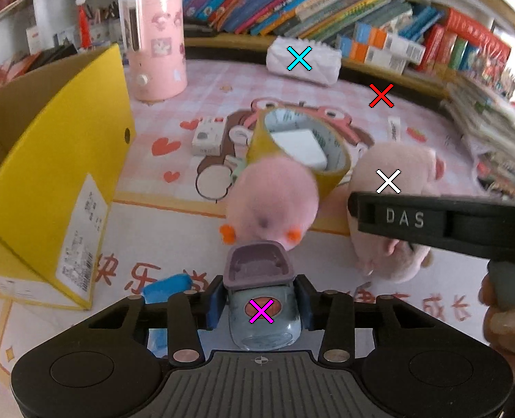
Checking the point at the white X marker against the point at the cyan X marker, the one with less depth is the point at the white X marker.
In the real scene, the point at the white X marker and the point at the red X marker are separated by 350 millimetres, point to point.
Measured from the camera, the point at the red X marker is 410 millimetres away.
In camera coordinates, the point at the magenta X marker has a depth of 110 millimetres.
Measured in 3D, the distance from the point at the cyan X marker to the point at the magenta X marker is 385 millimetres.
